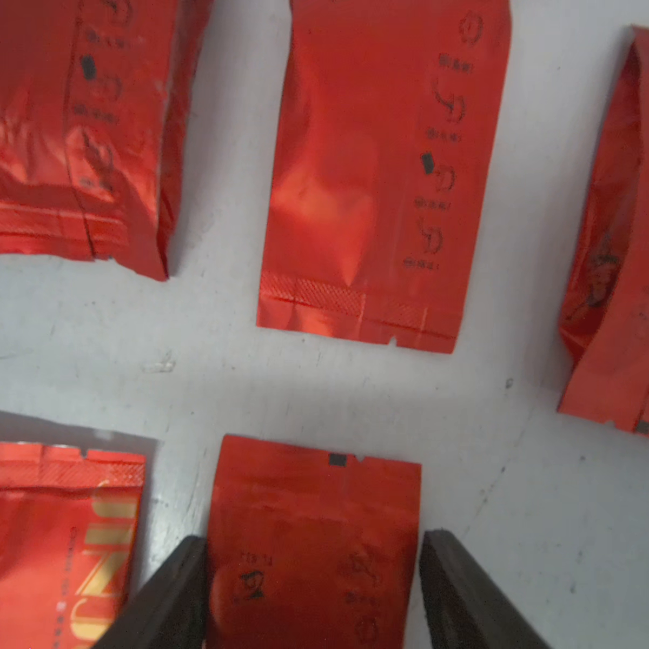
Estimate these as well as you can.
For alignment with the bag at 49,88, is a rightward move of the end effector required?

No

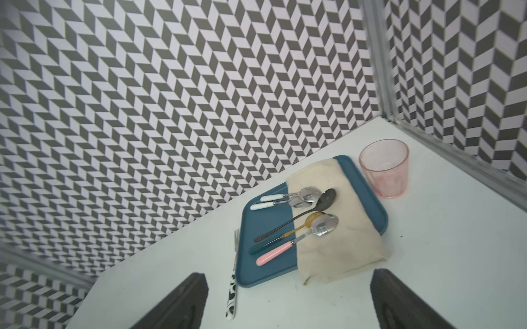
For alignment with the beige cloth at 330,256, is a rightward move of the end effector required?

Yes

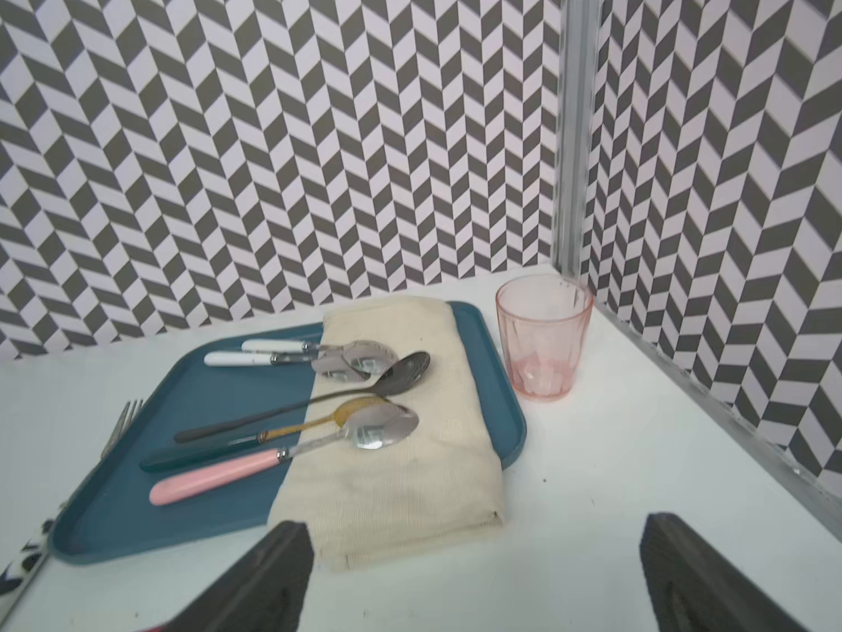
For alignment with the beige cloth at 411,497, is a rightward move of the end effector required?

No

